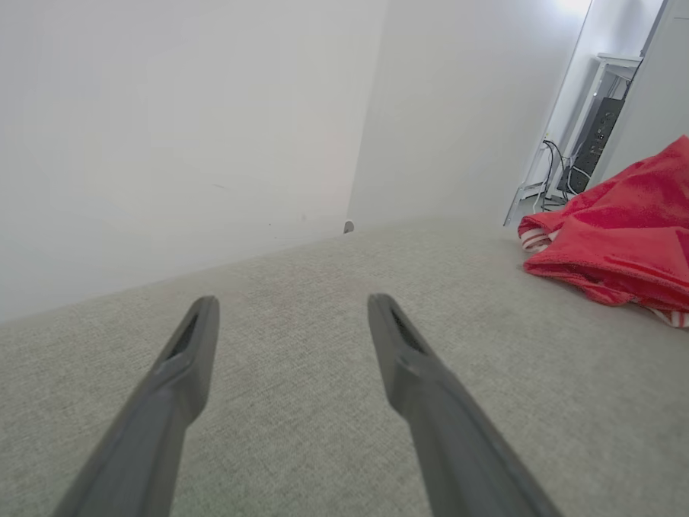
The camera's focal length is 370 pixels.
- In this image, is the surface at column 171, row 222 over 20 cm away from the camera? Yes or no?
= Yes
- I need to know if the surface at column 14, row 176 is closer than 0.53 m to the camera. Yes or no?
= Yes
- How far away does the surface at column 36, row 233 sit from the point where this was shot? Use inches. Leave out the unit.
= 11.7
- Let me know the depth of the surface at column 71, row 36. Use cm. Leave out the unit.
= 26.1
